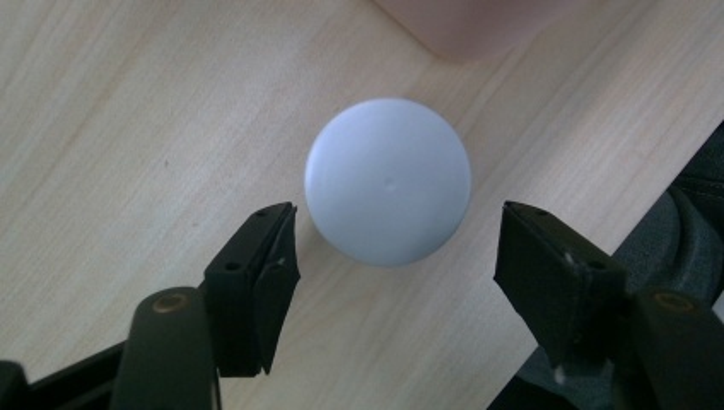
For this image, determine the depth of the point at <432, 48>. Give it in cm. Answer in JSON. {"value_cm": 13.6}
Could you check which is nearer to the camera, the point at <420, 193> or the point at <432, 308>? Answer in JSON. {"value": "point at <420, 193>"}
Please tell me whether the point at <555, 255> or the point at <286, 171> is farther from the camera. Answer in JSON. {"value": "point at <286, 171>"}
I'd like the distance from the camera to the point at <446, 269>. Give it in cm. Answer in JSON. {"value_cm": 15.0}
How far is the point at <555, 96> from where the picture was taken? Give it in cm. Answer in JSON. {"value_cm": 14.7}
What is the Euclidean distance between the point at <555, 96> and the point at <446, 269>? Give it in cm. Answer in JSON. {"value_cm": 8.2}
